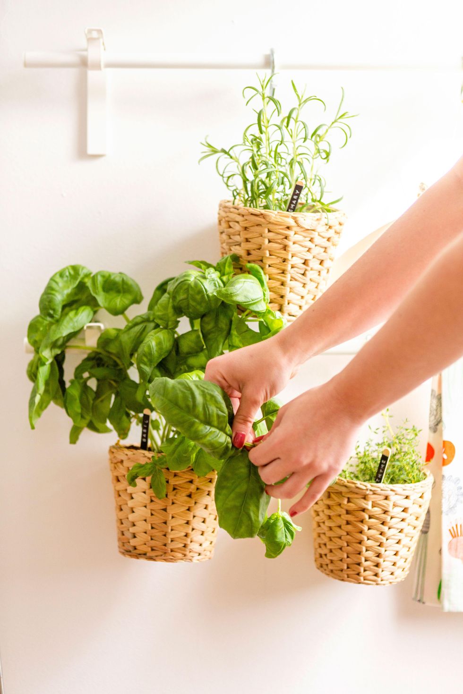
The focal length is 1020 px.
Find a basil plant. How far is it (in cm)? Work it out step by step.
Pixel: (162, 376)
Opposite edges: (66, 267), (295, 529)
Apparent size = sqrt((295 - 66)^2 + (529 - 267)^2) = 348 px
Actual size: about 36.1 cm
Distance = focal length * actual size / apparent size = 1020 * 36.1 / 348 = 105.8 cm
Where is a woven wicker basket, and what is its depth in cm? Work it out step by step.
Pixel: (282, 249)
Opposite edges: (218, 208), (327, 277)
Apparent size = sqrt((327 - 218)^2 + (277 - 208)^2) = 129 px
Actual size: about 13.5 cm
Distance = focal length * actual size / apparent size = 1020 * 13.5 / 129 = 106.7 cm
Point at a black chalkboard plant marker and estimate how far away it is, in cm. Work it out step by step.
Pixel: (145, 429)
Opposite edges: (143, 450), (146, 407)
Apparent size = sqrt((146 - 143)^2 + (450 - 407)^2) = 43 px
Actual size: about 4.7 cm
Distance = focal length * actual size / apparent size = 1020 * 4.7 / 43 = 111.5 cm
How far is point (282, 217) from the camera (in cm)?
104.6
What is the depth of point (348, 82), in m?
1.212
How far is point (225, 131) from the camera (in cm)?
120.7
